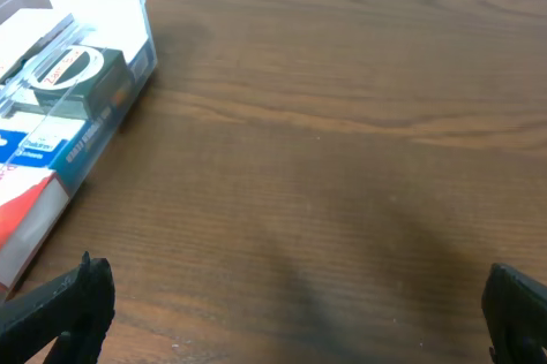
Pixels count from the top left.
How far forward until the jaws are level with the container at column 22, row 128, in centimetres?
approx. 18.0 centimetres
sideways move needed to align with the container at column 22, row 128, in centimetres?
left by 20.1 centimetres
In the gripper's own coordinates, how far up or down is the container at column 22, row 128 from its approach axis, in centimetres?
down by 2.3 centimetres
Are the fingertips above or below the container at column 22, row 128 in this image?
below
